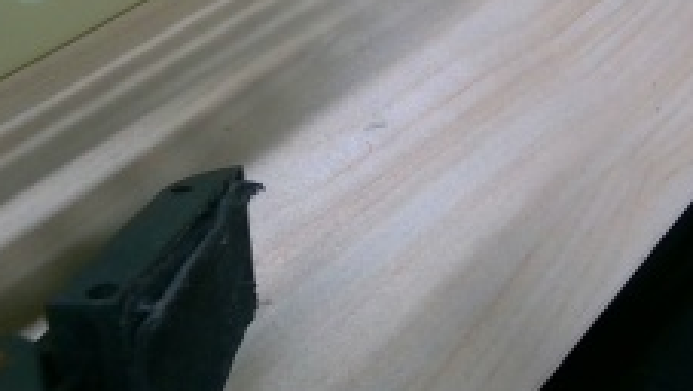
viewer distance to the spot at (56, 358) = 6.9 centimetres
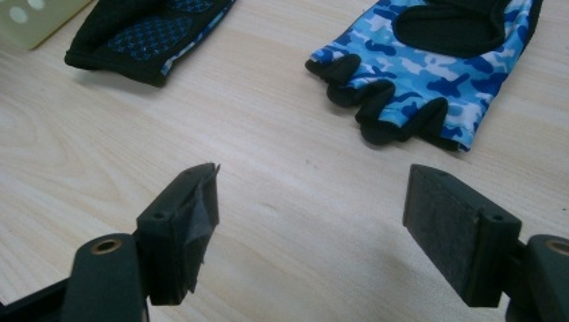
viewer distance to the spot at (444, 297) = 10.9 centimetres
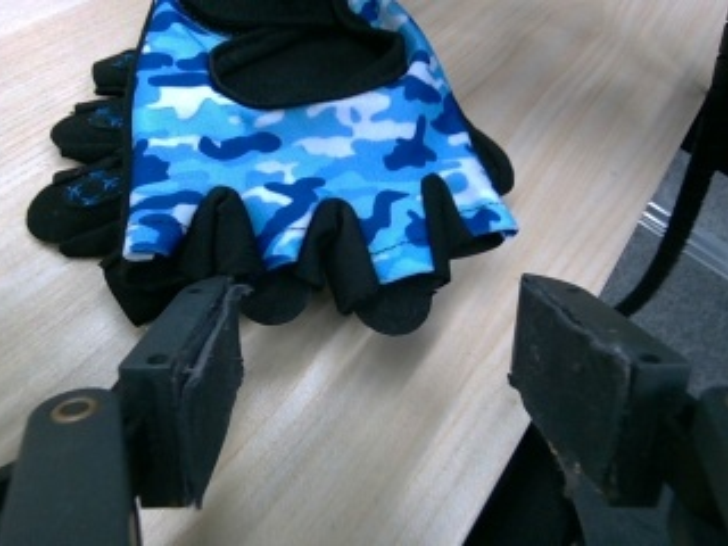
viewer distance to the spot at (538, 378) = 9.3 centimetres
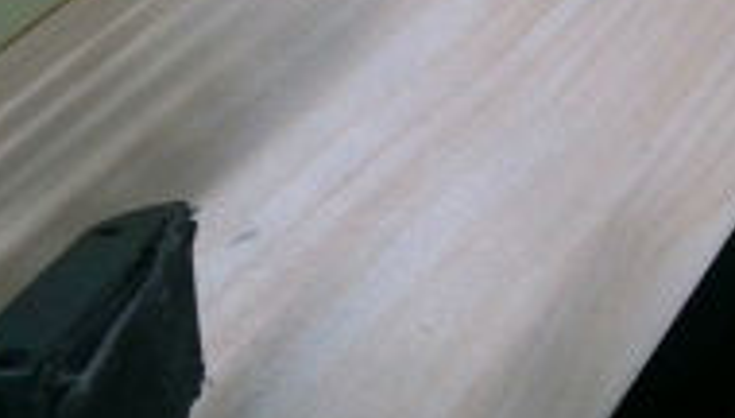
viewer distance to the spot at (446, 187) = 13.5 centimetres
